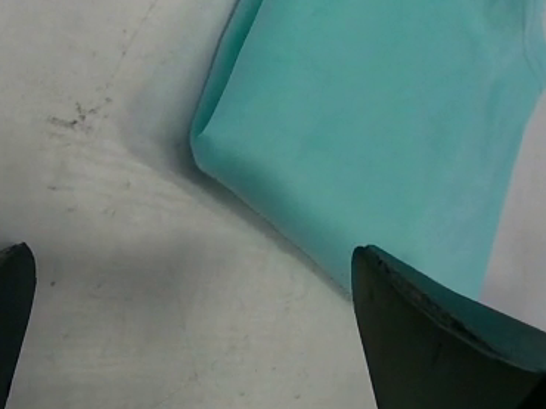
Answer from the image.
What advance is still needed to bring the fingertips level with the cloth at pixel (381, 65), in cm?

Approximately 9.4 centimetres.

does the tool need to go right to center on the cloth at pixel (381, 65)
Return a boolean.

true

